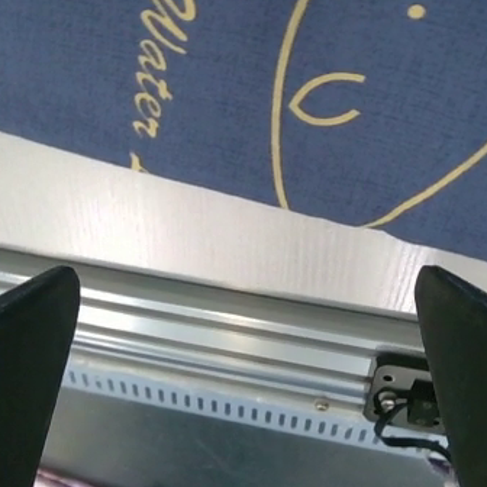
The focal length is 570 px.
Determine how far the end effector tips are from the cloth at x=444, y=45. Answer: 15.4 cm
